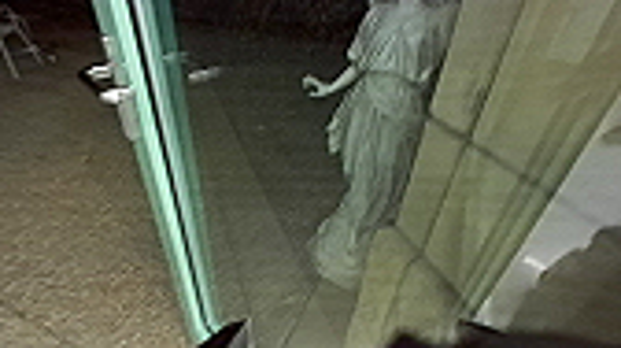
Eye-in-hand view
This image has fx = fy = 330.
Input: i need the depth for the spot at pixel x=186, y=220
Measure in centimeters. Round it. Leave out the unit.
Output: 84
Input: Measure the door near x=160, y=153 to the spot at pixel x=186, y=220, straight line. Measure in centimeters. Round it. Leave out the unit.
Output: 22
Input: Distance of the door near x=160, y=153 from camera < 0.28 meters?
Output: nope
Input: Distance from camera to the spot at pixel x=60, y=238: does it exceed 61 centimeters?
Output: yep
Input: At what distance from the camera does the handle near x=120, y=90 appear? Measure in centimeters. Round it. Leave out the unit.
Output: 59
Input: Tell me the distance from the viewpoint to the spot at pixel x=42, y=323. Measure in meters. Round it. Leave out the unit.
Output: 1.17
